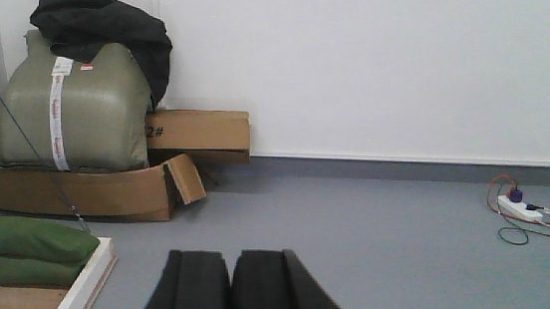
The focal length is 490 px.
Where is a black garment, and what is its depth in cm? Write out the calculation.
Pixel: (82, 19)
Endpoints: (38, 1), (168, 68)
Size in pixels = sqrt((168 - 38)^2 + (68 - 1)^2) = 146 px
True size ≈ 60.6 cm
Depth = focal length * true size / size in pixels = 490 * 60.6 / 146 = 203.4 cm
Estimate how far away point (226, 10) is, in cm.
227.0
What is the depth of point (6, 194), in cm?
206.0
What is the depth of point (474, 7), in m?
2.17
